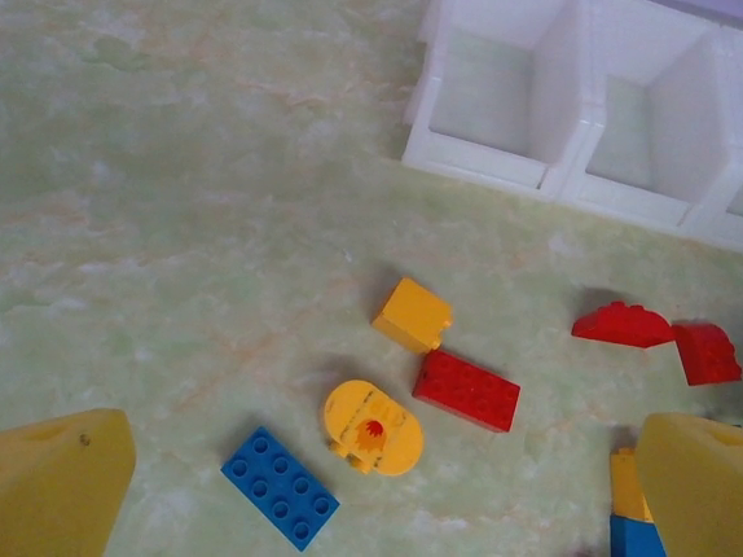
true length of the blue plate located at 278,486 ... 6.4 centimetres.
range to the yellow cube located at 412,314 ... 32.9 centimetres.
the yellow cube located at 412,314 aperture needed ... 4.1 centimetres.
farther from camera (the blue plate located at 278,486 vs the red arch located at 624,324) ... The red arch.
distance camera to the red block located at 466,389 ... 32.9 centimetres.
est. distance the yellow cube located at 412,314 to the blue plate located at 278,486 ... 12.8 centimetres.
